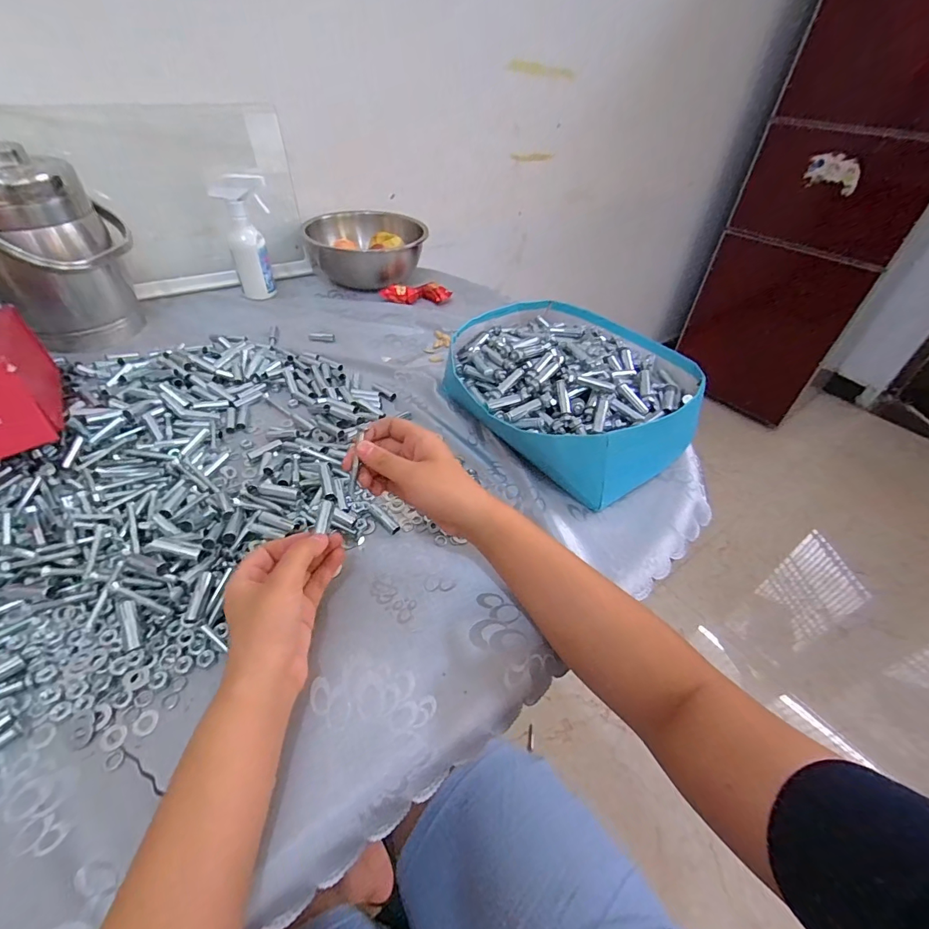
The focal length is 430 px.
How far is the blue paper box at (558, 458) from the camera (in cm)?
54.9
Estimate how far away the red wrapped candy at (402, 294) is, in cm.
80.4
